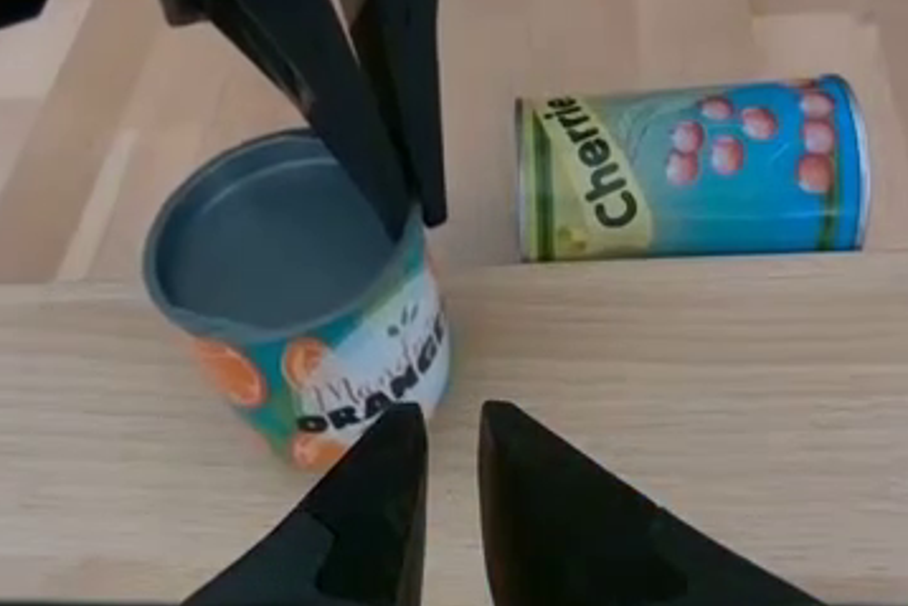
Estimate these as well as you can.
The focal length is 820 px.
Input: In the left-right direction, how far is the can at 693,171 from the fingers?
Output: right: 3.3 in
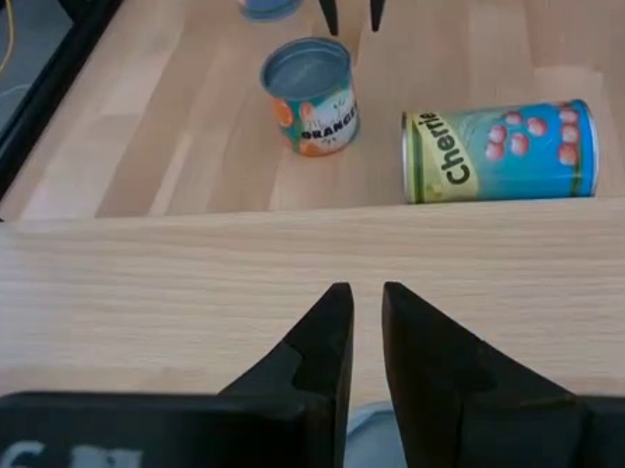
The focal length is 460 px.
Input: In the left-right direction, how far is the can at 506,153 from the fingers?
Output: right: 3.4 in
